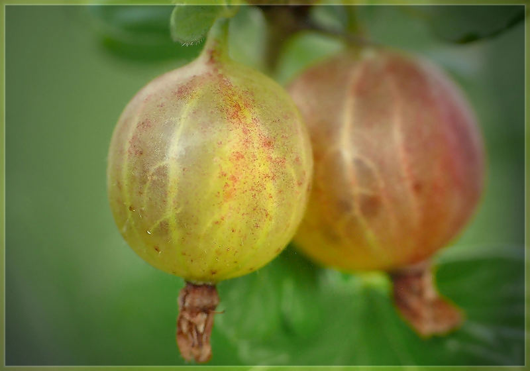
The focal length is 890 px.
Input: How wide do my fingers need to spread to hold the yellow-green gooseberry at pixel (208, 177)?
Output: 1.8 centimeters
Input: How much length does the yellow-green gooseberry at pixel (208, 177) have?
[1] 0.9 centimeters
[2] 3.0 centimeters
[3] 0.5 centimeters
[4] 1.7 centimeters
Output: 2
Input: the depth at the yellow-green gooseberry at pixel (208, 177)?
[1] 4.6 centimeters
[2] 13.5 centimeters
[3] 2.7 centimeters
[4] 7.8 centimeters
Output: 4
